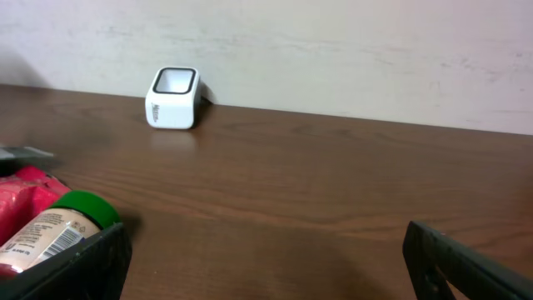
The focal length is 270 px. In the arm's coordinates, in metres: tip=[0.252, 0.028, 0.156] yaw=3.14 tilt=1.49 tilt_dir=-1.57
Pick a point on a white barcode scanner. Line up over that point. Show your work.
White barcode scanner: pixel (172, 97)
Where the gripper would land: below the image
Error right in the image ≈ -0.165 m
Error up in the image ≈ 0.400 m
Image right, in the arm's axes = (cos(yaw), sin(yaw)) = (cos(3.14), sin(3.14)) = (-1.000, 0.002)
Image up, in the arm's axes = (-sin(yaw), cos(yaw)) = (-0.002, -1.000)
Move = error right × image right + error up × image up = -0.165 × (-1.000, 0.002) + 0.400 × (-0.002, -1.000) = (0.164, -0.400) m
Goal = tip + move = (0.252, 0.028) + (0.164, -0.400) = (0.416, -0.372) m
Distance to move = √(0.164² + (-0.400)²) = 0.432 m
Lined up before the move (within 0.02 m)? 0.432 ≥ 0.02, so no
